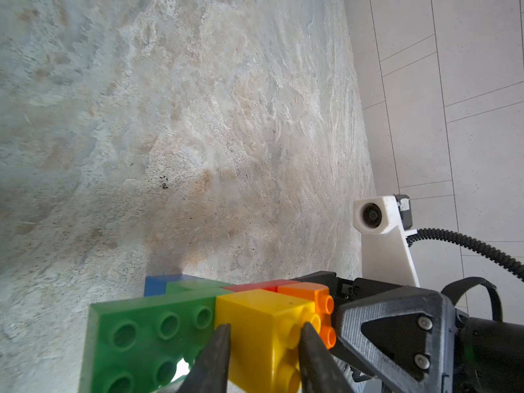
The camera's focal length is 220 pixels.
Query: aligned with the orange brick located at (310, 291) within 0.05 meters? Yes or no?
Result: Yes
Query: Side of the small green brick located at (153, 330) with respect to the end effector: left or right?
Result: Left
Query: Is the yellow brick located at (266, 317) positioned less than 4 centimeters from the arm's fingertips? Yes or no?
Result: Yes
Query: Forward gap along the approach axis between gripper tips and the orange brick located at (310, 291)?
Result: 0.8 inches
